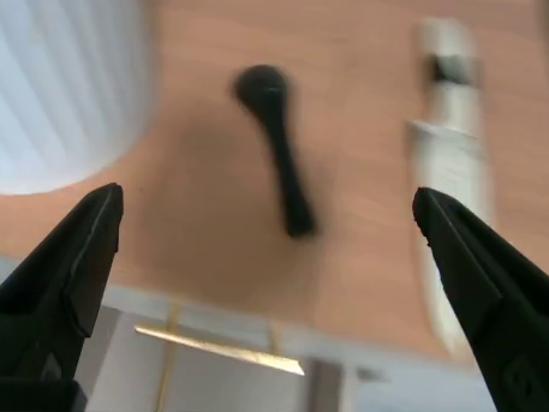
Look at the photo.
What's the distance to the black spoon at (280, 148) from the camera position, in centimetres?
27.4 centimetres
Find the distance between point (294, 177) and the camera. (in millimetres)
267 millimetres
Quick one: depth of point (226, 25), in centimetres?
35.2 centimetres
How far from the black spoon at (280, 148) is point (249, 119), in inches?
1.9 inches
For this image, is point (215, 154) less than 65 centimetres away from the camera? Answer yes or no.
Yes
